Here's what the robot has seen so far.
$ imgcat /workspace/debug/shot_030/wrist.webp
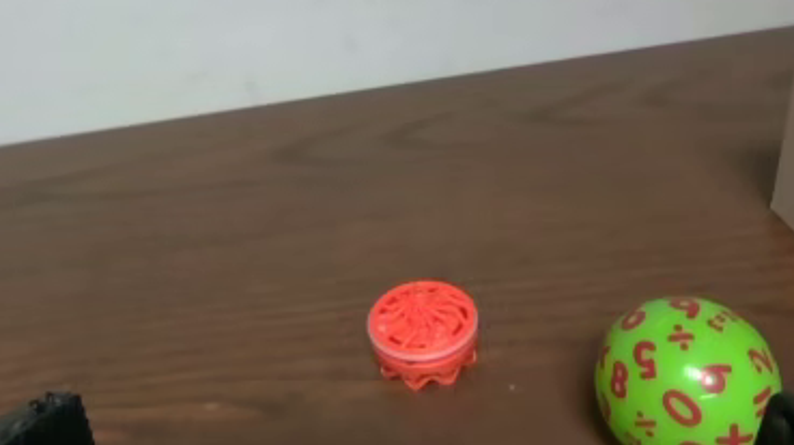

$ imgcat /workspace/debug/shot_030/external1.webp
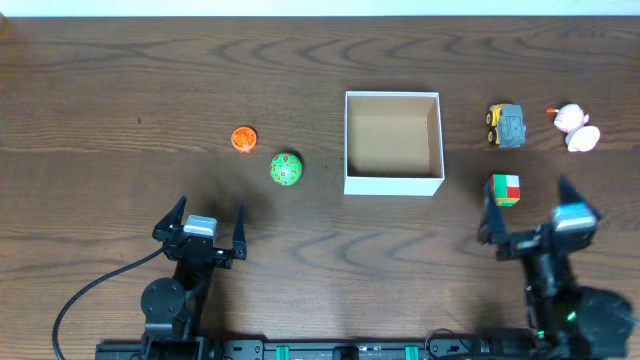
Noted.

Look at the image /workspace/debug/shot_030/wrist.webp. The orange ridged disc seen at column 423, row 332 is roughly 49 mm across.
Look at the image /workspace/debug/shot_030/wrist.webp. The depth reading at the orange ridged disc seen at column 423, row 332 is 316 mm.
